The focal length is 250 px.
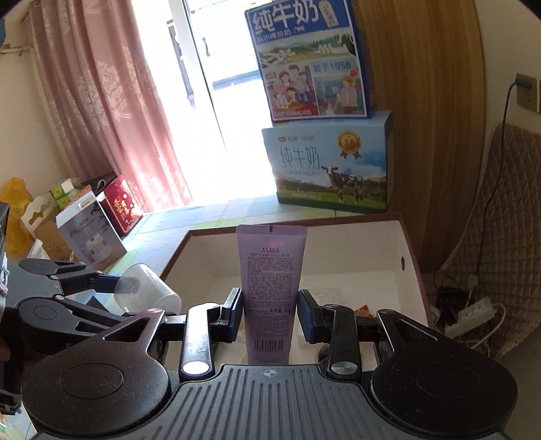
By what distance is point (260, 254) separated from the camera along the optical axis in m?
0.116

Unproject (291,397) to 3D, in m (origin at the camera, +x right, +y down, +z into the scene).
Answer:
(0.005, 0.036, 0.048)

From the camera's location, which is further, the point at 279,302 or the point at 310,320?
the point at 279,302

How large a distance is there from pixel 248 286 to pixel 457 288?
0.772 m

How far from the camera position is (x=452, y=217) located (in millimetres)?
699

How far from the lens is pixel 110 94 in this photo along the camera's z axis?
1.208m

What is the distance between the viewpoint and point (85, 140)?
1.436 meters

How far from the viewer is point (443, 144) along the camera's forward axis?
0.561m

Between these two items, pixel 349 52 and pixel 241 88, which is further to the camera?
pixel 241 88

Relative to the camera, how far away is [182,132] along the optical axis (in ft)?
4.753

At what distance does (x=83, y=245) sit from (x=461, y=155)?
1.095 meters

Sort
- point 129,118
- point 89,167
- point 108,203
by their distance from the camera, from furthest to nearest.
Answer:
point 89,167 > point 129,118 > point 108,203

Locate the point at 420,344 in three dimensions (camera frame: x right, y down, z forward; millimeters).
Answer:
(45, 33, 61)

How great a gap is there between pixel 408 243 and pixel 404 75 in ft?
1.555

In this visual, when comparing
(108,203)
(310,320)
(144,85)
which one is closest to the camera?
(310,320)

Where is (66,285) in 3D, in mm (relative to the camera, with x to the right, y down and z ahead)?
(-178, 44, 166)

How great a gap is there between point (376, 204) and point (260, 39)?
1.408 ft

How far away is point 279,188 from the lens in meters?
0.613

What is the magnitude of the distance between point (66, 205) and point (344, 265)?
1595mm

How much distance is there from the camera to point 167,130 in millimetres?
1354

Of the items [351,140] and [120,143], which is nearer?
[351,140]

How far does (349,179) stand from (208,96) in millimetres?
1345

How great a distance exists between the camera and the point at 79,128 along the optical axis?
137.7 cm
